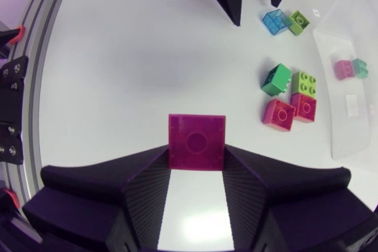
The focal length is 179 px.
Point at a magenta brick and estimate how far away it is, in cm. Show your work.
Position in the image: (196, 135)
Opposite edges: (169, 141), (224, 143)
Apparent size = sqrt((224 - 169)^2 + (143 - 141)^2) = 55 px
Actual size: about 3.1 cm
Depth = focal length * actual size / apparent size = 179 * 3.1 / 55 = 10.1 cm
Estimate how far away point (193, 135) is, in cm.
9.7
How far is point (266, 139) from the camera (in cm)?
21.3
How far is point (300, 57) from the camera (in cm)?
24.1
